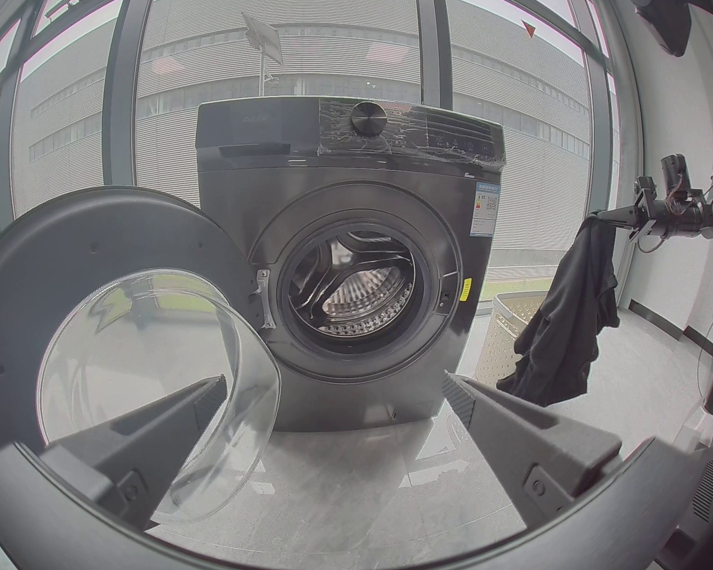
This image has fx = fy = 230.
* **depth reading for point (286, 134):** 307 mm
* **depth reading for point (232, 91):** 727 mm
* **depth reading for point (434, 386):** 621 mm
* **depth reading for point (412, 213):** 415 mm
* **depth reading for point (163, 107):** 667 mm
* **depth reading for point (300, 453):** 569 mm
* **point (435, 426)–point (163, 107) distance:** 1737 mm
